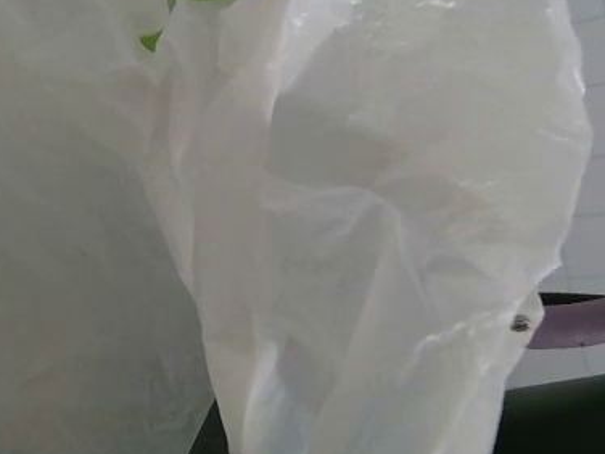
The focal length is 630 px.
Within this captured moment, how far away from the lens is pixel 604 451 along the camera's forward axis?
0.13m

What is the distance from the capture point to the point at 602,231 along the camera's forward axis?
72.9 cm

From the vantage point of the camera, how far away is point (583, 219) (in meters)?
0.74

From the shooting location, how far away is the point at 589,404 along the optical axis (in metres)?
0.14
